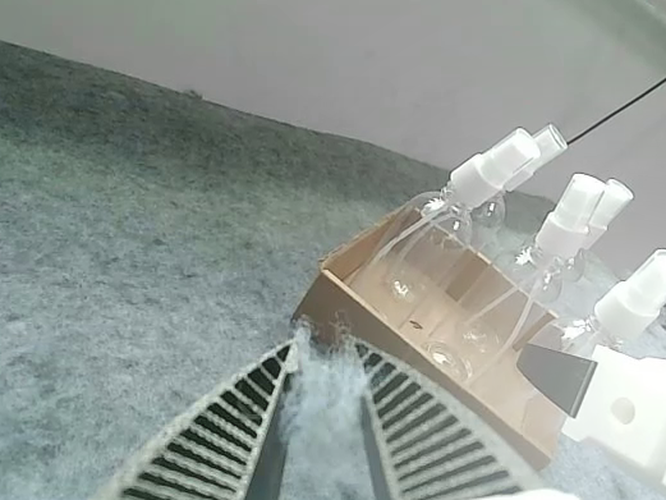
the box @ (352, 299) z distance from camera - 31 cm
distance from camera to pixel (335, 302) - 31 cm
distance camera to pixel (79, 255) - 29 cm
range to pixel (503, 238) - 60 cm
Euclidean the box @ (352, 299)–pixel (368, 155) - 31 cm
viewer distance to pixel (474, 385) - 37 cm
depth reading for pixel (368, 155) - 59 cm
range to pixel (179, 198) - 37 cm
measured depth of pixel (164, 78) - 46 cm
